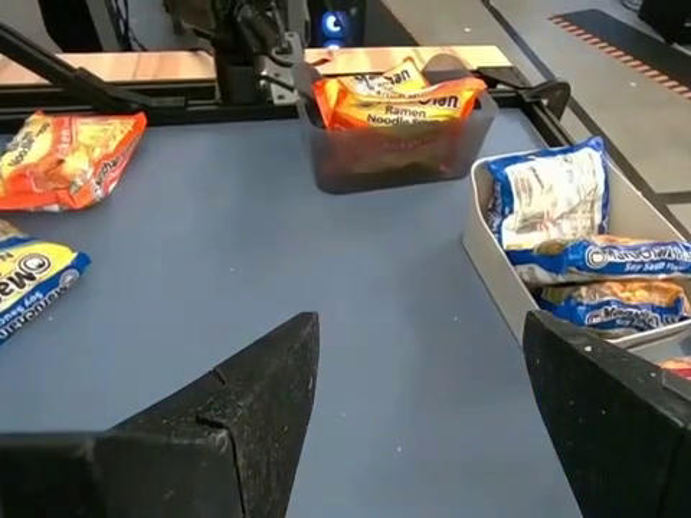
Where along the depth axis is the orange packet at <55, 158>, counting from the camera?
447 millimeters
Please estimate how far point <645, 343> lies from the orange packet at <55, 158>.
515 millimeters
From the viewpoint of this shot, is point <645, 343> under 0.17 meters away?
no
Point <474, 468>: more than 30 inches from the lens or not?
no
